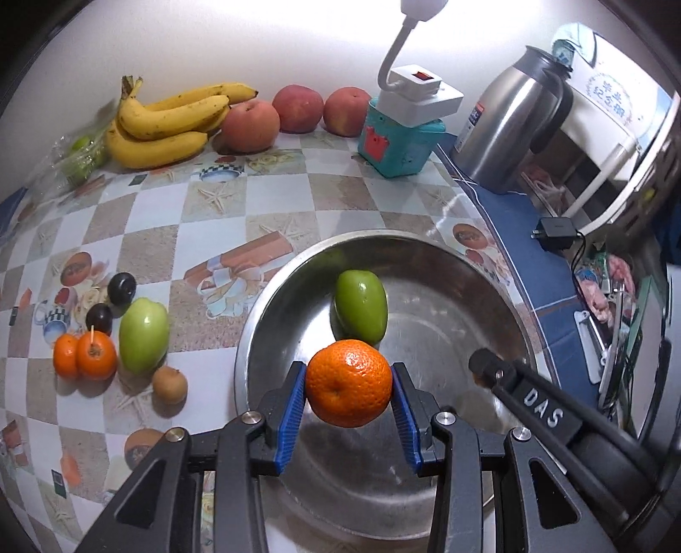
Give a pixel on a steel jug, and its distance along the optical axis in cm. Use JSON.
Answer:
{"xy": [511, 128], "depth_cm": 26.6}

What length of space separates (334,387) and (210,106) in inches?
12.75

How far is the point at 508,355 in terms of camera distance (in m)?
0.197

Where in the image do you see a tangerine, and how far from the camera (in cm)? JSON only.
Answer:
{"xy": [349, 389], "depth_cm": 9.5}

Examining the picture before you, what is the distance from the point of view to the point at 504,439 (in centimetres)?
6.5

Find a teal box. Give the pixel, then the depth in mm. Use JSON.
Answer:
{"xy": [400, 145], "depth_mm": 248}

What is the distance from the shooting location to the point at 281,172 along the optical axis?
0.842 ft

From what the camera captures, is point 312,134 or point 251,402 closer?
point 251,402

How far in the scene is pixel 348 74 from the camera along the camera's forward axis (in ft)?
0.982

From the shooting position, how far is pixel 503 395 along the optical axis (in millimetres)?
87

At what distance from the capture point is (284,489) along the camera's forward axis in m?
0.109

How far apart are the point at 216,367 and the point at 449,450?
6.08 inches

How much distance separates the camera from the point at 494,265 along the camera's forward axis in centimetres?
26.5

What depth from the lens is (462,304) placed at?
22.1cm

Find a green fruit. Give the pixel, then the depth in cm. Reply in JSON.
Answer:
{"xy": [143, 336], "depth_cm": 12.7}

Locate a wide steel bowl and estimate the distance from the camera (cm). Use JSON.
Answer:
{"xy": [256, 323], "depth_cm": 14.8}

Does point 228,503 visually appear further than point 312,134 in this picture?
No

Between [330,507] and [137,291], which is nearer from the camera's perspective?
[330,507]

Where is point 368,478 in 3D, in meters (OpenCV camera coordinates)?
(0.016, 0.121, 0.147)

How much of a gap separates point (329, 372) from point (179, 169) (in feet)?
0.960

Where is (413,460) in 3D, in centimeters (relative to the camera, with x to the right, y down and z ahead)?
(2.0, 4.7, 6.4)

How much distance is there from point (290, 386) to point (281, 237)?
154 mm

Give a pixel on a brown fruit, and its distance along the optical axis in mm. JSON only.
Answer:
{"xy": [170, 385], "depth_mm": 129}
